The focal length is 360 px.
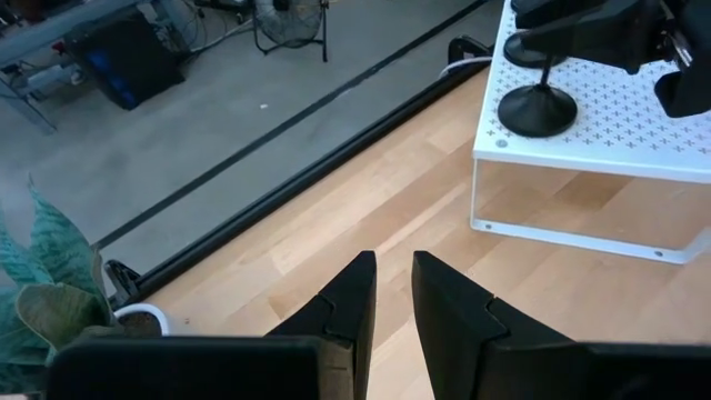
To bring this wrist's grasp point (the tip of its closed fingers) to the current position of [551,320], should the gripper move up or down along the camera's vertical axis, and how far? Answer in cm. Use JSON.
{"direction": "down", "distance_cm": 9.7}

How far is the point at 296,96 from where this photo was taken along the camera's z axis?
6.981ft

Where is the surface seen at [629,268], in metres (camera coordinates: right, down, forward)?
(0.282, 0.067, 0.370)

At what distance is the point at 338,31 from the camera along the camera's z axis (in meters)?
2.53

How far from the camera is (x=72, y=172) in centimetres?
207.8

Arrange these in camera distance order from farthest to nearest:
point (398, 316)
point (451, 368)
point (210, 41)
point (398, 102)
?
point (210, 41) → point (398, 102) → point (398, 316) → point (451, 368)

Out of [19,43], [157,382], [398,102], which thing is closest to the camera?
[157,382]

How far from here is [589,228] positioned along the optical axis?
0.41m

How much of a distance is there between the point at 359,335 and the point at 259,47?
2.79m

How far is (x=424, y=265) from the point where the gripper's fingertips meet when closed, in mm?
18

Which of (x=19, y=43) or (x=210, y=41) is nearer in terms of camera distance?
(x=19, y=43)

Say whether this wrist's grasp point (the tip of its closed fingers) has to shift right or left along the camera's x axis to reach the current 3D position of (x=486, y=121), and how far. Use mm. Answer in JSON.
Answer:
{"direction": "right", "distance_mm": 112}

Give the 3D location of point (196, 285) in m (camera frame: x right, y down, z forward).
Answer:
(-0.206, 0.103, 0.454)

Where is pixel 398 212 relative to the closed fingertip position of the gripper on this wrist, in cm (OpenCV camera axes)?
(4.1, -0.8, 35.7)

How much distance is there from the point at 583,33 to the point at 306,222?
0.36 metres

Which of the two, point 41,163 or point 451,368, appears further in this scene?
point 41,163

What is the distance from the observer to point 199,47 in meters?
2.70

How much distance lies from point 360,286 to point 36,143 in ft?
10.26

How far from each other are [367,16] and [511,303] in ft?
8.74

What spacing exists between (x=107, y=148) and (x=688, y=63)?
261.5 centimetres

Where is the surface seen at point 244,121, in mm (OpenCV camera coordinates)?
(-655, -474, 2068)

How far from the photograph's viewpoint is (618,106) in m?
0.32

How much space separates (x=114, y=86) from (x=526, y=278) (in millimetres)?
2707

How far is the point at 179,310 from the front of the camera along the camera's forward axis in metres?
0.44

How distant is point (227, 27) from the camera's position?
9.286 feet

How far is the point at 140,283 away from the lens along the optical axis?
45.3 cm
